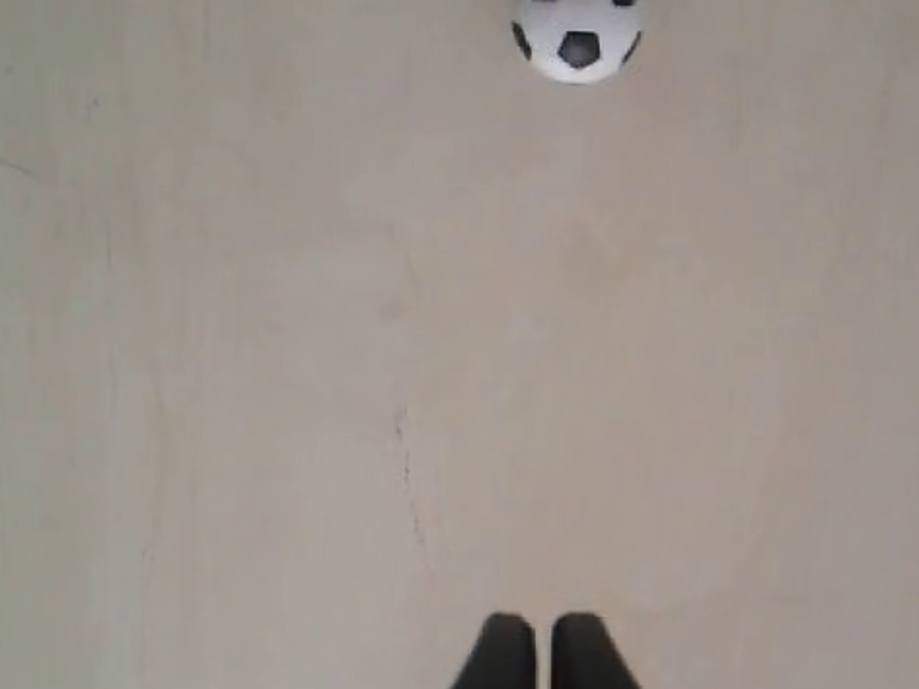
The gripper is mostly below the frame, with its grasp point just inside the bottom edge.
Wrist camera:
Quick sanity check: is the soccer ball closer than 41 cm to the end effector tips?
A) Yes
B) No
A) Yes
